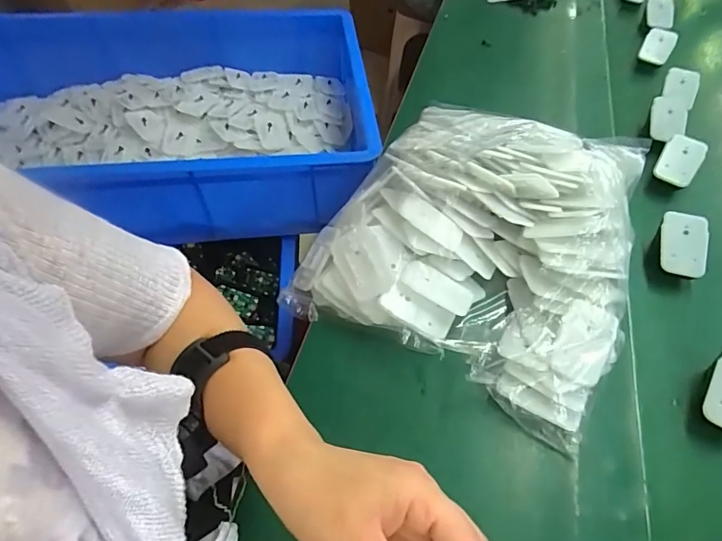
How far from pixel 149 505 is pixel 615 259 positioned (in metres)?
0.387

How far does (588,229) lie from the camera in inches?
15.51

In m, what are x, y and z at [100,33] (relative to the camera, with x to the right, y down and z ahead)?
(-0.399, -0.365, 0.709)

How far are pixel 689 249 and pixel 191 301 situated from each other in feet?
1.526

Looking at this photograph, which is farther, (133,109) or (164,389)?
(133,109)

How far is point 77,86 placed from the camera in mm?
734

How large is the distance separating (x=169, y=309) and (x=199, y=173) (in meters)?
0.255

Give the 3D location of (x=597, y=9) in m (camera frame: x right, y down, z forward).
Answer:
(0.386, -0.425, 0.687)

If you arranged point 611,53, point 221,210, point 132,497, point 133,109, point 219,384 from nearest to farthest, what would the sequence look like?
1. point 132,497
2. point 219,384
3. point 221,210
4. point 133,109
5. point 611,53

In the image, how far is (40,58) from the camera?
27.51 inches

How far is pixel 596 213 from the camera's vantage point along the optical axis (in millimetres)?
402

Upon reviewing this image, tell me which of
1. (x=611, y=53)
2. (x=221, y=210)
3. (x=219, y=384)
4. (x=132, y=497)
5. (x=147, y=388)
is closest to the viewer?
(x=132, y=497)

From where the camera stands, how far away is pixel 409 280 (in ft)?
1.298

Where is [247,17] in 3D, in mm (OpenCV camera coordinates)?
(-179, -406, 719)

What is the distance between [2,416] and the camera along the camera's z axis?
0.178 metres

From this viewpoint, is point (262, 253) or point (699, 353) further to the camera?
point (262, 253)

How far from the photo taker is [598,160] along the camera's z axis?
1.415 feet

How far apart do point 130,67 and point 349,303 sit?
609 mm

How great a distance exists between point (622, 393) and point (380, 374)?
20.1 cm

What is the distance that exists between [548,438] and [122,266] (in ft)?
1.082

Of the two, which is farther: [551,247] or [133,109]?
[133,109]

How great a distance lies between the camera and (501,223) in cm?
44.9

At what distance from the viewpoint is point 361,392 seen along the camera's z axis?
396mm
